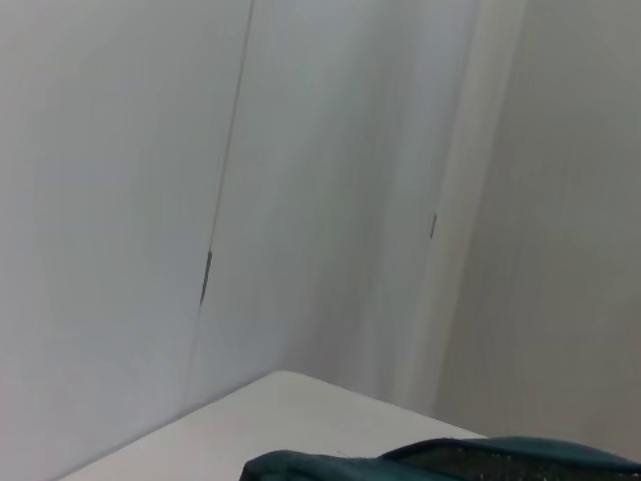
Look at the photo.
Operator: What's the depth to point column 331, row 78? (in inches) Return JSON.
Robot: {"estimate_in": 32.5}
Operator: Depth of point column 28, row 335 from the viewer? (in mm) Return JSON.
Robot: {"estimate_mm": 491}
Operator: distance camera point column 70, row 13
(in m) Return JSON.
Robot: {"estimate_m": 0.453}
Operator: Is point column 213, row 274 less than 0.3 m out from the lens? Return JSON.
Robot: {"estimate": false}
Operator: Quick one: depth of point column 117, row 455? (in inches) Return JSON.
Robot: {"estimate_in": 24.3}
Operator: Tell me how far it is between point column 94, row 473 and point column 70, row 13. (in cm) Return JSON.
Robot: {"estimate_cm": 32.5}
